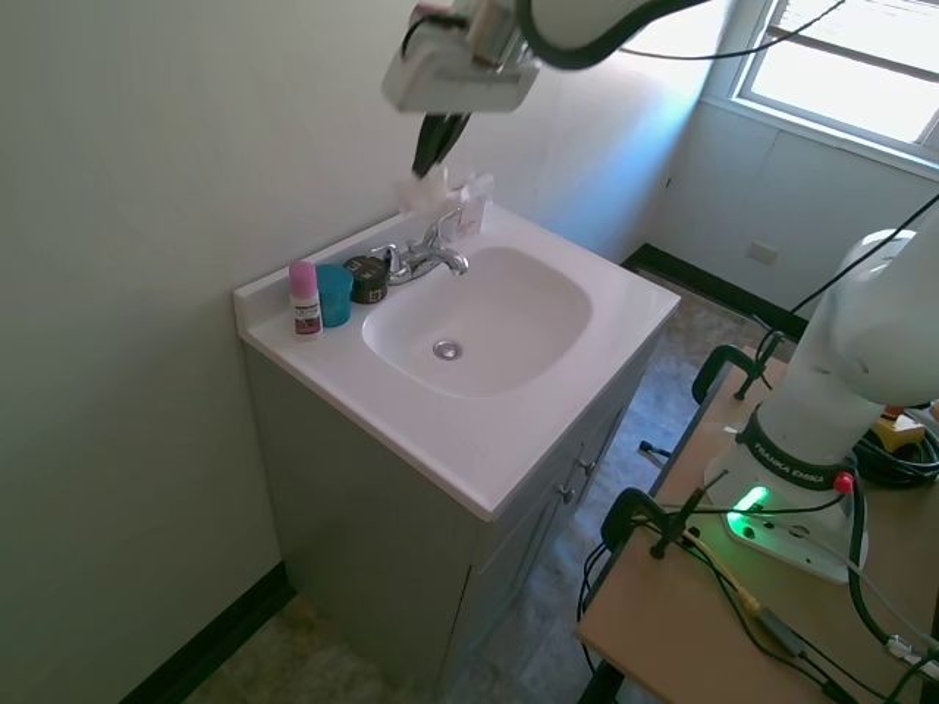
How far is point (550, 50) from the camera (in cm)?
48.5
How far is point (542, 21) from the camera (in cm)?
46.8
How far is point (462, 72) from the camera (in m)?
0.615
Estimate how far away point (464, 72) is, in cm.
61.6
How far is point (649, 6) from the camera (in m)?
0.443
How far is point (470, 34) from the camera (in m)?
0.580
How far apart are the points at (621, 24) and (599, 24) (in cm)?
1.7
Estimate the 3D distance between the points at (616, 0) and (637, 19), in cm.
2.2
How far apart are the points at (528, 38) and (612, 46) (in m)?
0.074
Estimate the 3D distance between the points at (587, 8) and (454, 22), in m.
0.168
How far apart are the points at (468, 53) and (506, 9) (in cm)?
5.7
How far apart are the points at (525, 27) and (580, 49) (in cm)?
5.3
